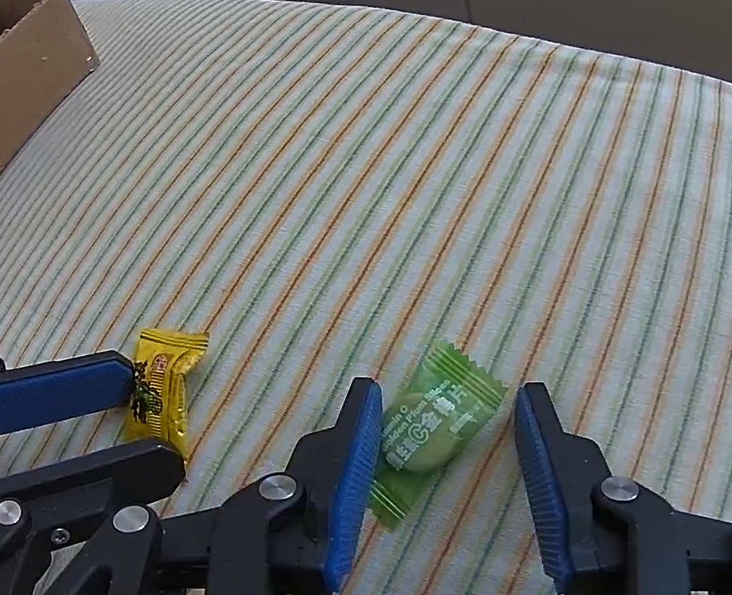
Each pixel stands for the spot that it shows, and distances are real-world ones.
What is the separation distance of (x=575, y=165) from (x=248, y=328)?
121 mm

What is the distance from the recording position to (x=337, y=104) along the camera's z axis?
189 millimetres

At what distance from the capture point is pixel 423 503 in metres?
0.117

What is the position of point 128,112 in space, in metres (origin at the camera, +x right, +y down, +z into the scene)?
(-0.125, -0.091, 0.219)

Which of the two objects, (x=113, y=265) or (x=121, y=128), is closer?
(x=113, y=265)

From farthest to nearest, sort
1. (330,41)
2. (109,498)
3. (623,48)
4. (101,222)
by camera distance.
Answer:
(623,48) > (330,41) > (101,222) > (109,498)

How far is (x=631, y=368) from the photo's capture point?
4.69 inches

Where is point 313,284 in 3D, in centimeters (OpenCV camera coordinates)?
(-1.6, -0.4, 15.3)

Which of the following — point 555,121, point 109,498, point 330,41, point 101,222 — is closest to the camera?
point 109,498

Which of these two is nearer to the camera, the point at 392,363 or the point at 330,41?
the point at 392,363

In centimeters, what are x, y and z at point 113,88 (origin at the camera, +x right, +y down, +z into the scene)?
(-14.9, -11.4, 23.7)

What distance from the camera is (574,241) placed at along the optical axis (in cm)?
14.1

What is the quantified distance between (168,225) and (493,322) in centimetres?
12.4

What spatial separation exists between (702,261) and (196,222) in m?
0.175

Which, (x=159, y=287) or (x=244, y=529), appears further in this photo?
(x=159, y=287)

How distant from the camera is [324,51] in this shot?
0.685 feet

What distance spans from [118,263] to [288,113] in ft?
0.297

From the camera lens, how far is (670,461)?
105 millimetres

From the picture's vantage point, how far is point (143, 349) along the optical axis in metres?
0.143

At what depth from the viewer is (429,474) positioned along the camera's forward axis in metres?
0.120

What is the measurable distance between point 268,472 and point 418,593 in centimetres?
5.1

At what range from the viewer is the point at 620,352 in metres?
0.122

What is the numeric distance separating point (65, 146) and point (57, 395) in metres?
0.159
